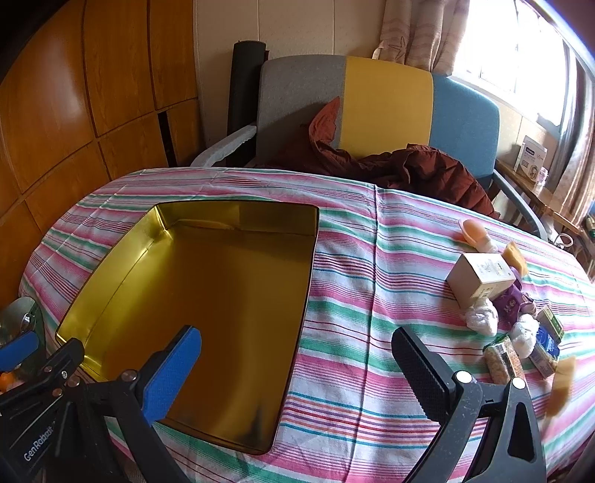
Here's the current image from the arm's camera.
Q1. Does the camera see the striped tablecloth at (372,297) at a greater distance than the chair at (387,112)? Reply YES or NO.
A1. NO.

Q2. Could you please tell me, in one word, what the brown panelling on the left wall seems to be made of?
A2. Wood

Q3. Who's closer to the camera, the gold tin at (208,297) or point (227,85)?
A3. The gold tin at (208,297) is the nearer one.

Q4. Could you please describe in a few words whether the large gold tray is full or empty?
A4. It is empty.

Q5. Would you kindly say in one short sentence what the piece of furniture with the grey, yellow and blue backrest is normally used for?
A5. It is normally used for sitting on.

Q6. In terms of depth, which comes first from the camera: point (412,423) or the maroon jacket at (420,171)?
A6. It's point (412,423).

